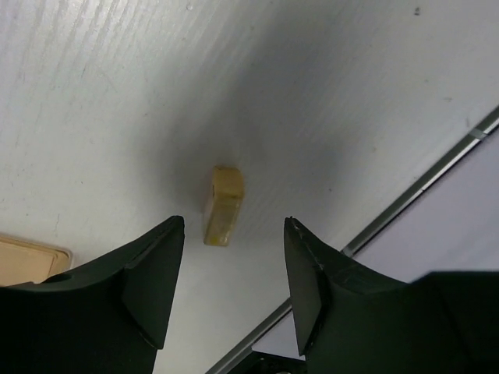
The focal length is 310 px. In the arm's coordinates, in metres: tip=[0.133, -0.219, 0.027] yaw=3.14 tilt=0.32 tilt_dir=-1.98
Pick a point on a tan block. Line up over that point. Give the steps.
Tan block: at (222, 204)
Spot straight below the gripper: (232, 224)
Gap right in the picture ≈ -0.004 m
Gap up in the picture ≈ 0.016 m
Picture right, in the arm's axes = (cos(yaw), sin(yaw)) = (cos(3.14), sin(3.14)) = (-1.000, 0.002)
Picture up, in the arm's axes = (-sin(yaw), cos(yaw)) = (-0.002, -1.000)
Move = gap right × picture right + gap up × picture up = -0.004 × (-1.000, 0.002) + 0.016 × (-0.002, -1.000) = (0.004, -0.016) m
Goal = tip + move = (0.133, -0.219) + (0.004, -0.016) = (0.137, -0.235) m
Length of the move = √(0.004² + (-0.016)²) = 0.016 m
Lined up before the move (within 0.02 m)? 0.016 < 0.02, so yes
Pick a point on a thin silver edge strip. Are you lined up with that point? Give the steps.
Thin silver edge strip: at (425, 185)
Spot straight below the gripper: (232, 224)
Gap right in the picture ≈ 0.110 m
Gap up in the picture ≈ 0.004 m
Picture right, in the arm's axes = (cos(yaw), sin(yaw)) = (cos(3.14), sin(3.14)) = (-1.000, 0.002)
Picture up, in the arm's axes = (-sin(yaw), cos(yaw)) = (-0.002, -1.000)
Move = gap right × picture right + gap up × picture up = 0.110 × (-1.000, 0.002) + 0.004 × (-0.002, -1.000) = (-0.110, -0.004) m
Goal = tip + move = (0.133, -0.219) + (-0.110, -0.004) = (0.023, -0.223) m
Length of the move = √((-0.110)² + (-0.004)²) = 0.110 m
Lined up (within 0.02 m)? 0.110 ≥ 0.02, so no
